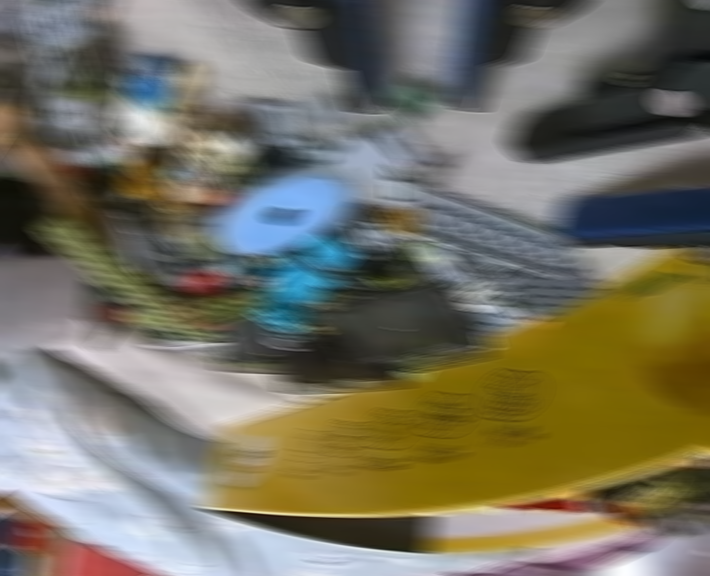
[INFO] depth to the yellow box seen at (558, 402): 16 cm
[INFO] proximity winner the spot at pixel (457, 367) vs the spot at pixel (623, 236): the spot at pixel (623, 236)
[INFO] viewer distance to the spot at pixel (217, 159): 13 cm
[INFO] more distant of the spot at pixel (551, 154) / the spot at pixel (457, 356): the spot at pixel (457, 356)
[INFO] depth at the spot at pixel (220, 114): 12 cm
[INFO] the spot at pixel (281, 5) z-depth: 7 cm
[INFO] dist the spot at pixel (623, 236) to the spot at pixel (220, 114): 13 cm
